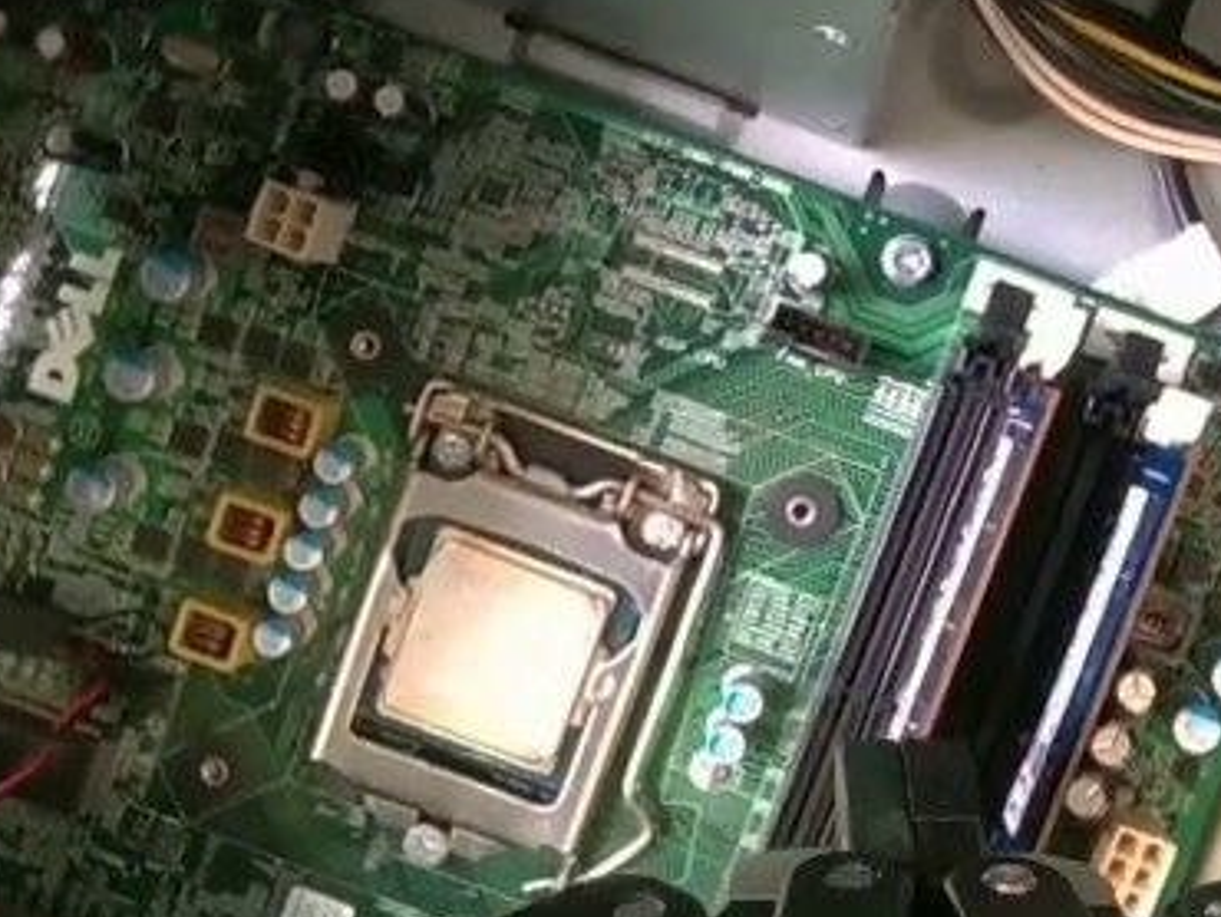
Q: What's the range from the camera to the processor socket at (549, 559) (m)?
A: 0.207 m.
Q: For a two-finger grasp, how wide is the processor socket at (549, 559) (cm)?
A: 5.1 cm.
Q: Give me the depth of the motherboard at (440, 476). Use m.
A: 0.208 m.
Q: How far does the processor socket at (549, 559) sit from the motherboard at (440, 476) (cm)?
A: 2.2 cm.
